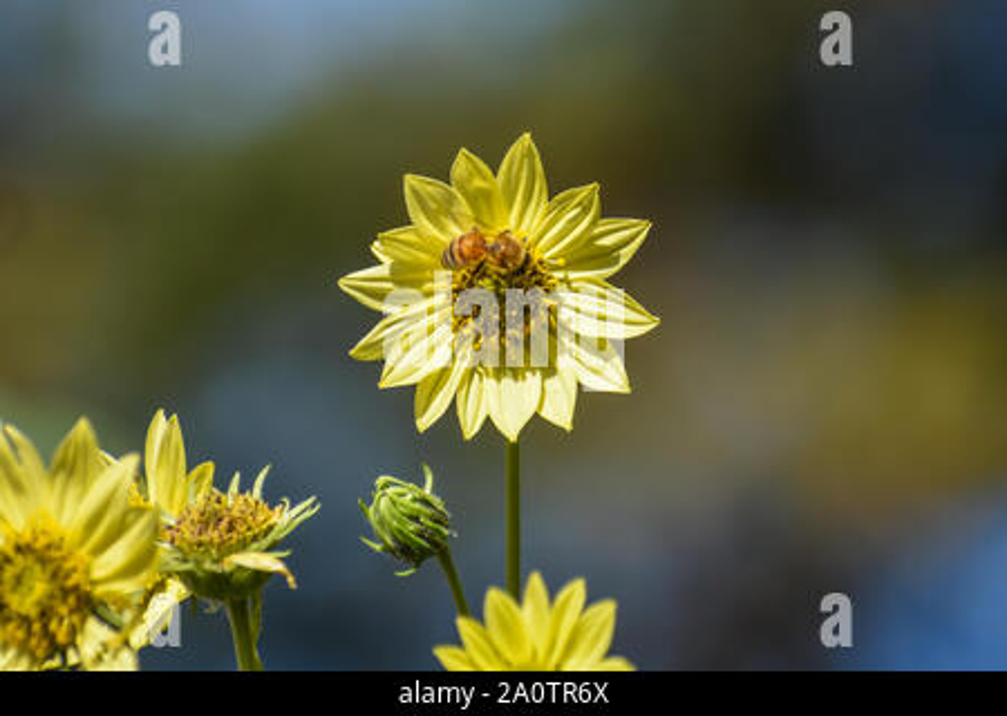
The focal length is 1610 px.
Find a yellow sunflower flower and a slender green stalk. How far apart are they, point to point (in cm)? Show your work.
Yellow sunflower flower: at (500, 296), depth ≈ 27.5 cm
Slender green stalk: at (513, 517), depth ≈ 22.6 cm
Offset in the image plane ≈ 3.3 cm
Depth offset = 27.5 − 22.6 = 4.9 cm
Distance = √(offset in the image plane² + depth offset²) = √(3.3² + 4.9²) = 5.9 cm
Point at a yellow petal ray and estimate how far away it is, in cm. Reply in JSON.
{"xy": [168, 468], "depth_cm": 24.2}
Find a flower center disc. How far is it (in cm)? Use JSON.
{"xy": [504, 303], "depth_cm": 27.4}
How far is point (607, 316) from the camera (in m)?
0.26
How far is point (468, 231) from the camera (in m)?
0.27
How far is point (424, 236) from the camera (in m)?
0.26
